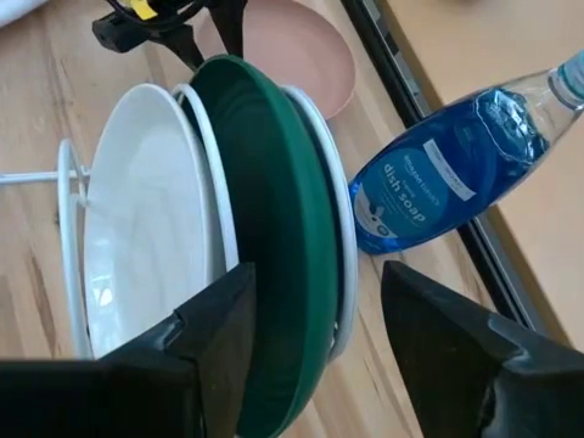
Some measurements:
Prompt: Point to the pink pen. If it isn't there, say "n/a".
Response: n/a

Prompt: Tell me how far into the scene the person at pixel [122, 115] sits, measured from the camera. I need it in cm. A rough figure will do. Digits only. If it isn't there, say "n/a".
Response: n/a

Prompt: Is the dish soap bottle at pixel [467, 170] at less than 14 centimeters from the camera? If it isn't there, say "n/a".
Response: Nope.

